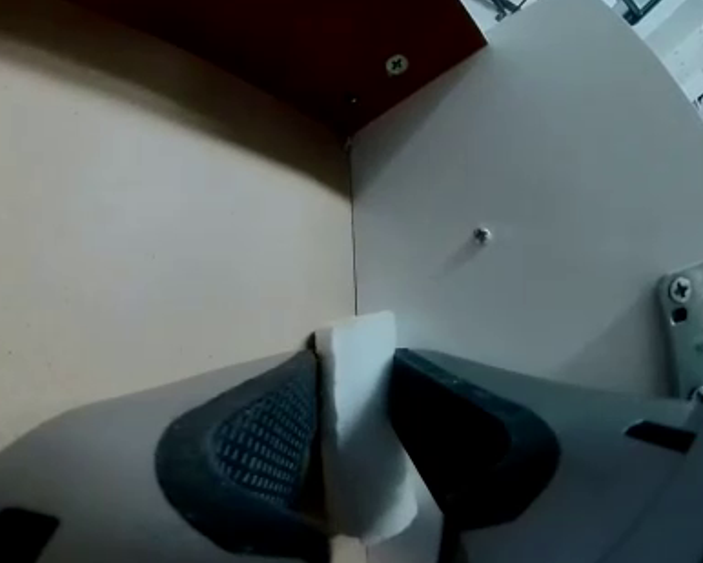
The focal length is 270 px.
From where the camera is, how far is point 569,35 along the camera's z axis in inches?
2.69

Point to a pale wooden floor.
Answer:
(42,212)

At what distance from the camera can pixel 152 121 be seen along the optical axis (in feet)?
0.265

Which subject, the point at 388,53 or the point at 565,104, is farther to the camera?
the point at 388,53

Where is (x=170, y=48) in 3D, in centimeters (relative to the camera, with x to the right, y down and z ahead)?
(-8.5, -10.1, 8.2)

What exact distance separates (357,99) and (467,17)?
0.070m

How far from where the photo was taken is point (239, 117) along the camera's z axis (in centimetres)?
10.8

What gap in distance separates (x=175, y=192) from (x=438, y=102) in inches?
5.05

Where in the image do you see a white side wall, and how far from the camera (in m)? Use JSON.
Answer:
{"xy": [552, 175], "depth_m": 0.083}

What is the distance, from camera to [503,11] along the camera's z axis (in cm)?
145.7

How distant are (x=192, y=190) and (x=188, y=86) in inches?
2.00

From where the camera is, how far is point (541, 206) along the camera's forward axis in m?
0.087

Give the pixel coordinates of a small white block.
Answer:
(363, 441)

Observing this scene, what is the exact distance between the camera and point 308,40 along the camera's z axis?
0.091 meters

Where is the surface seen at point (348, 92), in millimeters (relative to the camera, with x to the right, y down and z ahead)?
(-1, -100, 123)

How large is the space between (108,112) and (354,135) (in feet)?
0.437

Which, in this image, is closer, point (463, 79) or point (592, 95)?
point (592, 95)

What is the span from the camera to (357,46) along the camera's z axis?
0.095m

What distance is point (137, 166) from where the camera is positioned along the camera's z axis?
3.09 inches

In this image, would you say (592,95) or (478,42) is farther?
(478,42)
